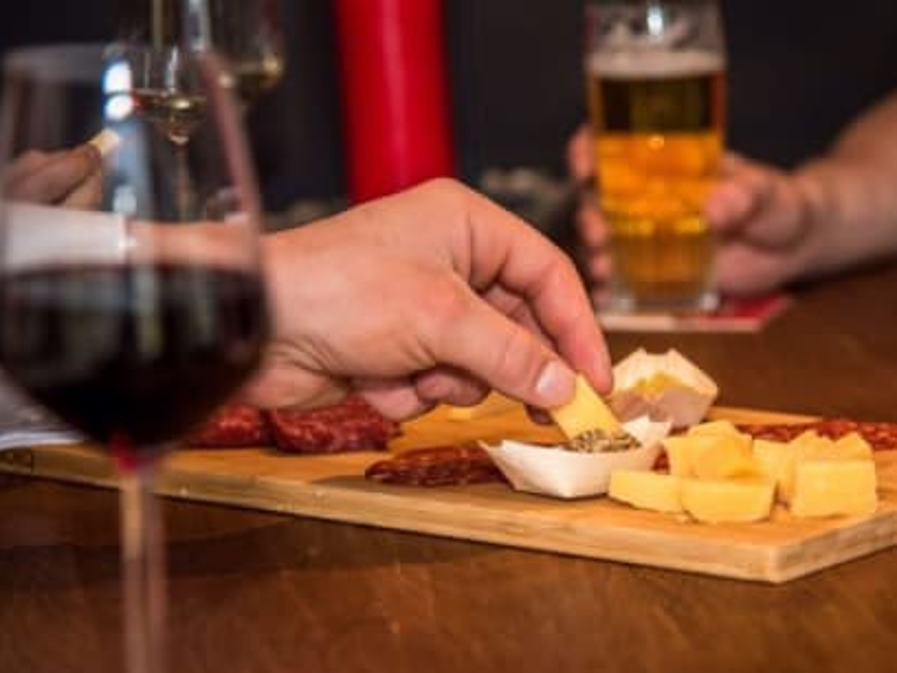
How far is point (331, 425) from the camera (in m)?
1.715
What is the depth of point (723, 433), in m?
1.533
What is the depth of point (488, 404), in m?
1.876
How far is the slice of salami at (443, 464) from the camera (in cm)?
161.7
